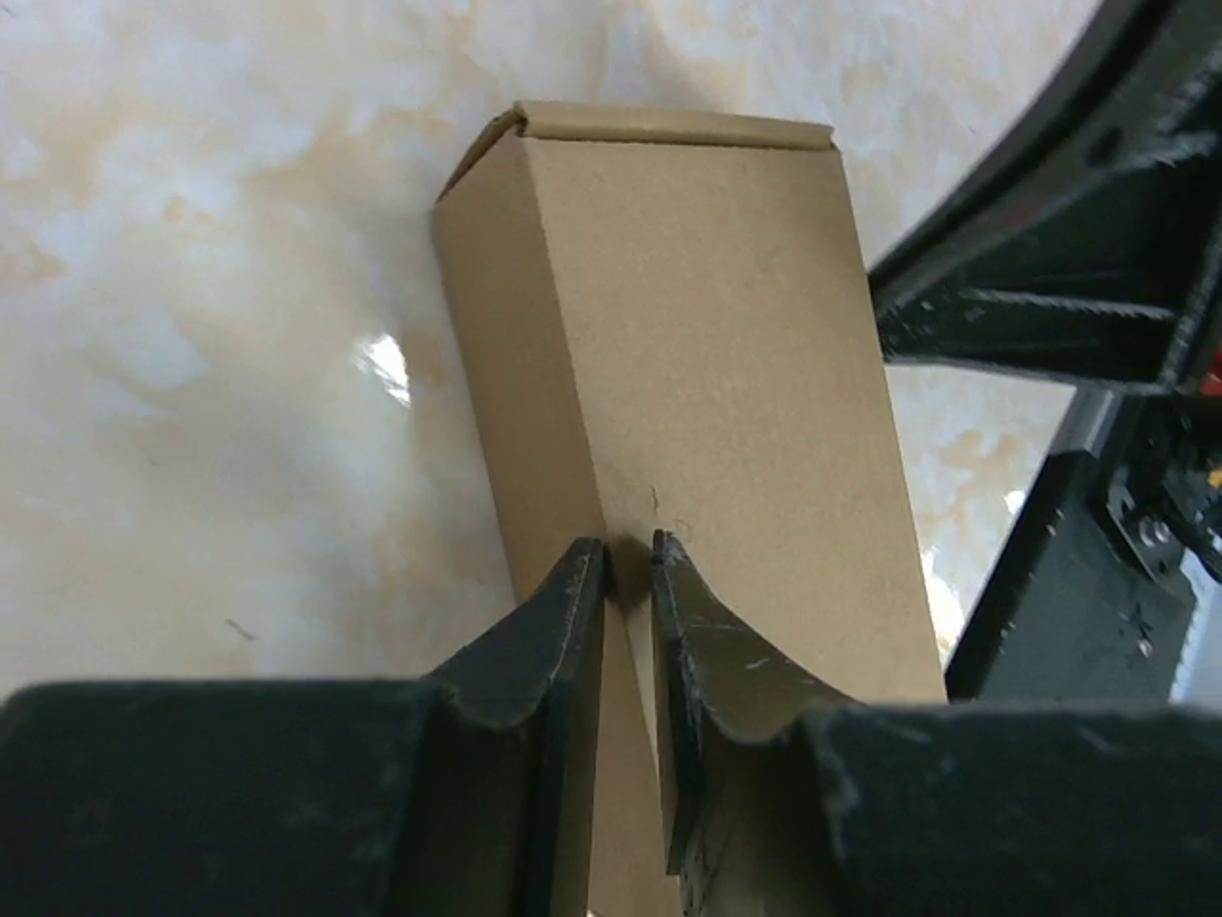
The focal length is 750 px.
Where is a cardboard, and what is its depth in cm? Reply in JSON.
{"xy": [655, 276], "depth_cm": 15.4}
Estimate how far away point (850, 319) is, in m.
0.182
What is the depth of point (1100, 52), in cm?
16.3
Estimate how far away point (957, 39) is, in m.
0.315
